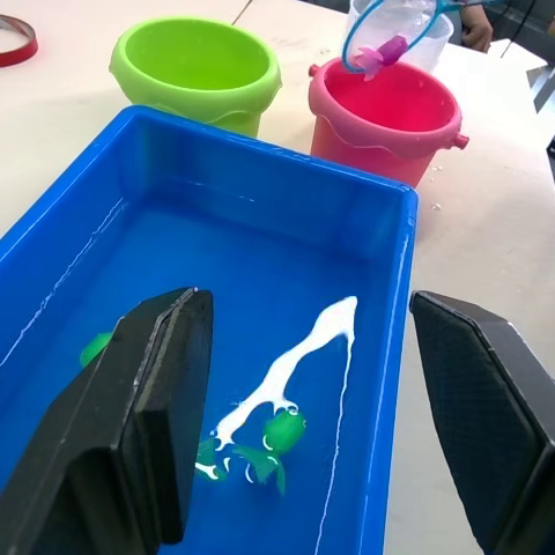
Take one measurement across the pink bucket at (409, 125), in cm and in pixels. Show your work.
Actual span ~ 12.4 cm
Endpoints: (309, 93), (466, 143)
Apparent span = sqrt((466 - 309)**2 + (143 - 93)**2) = 165 px
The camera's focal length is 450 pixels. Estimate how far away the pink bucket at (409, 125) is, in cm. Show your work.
Distance = focal length * actual span / apparent span = 450 * 12.4 / 165 = 33.8 cm
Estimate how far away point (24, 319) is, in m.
0.224
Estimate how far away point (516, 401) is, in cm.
6.1
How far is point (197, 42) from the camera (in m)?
0.346
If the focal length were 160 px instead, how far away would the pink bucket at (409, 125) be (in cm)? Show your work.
Distance = focal length * actual span / apparent span = 160 * 12.4 / 165 = 12.0 cm
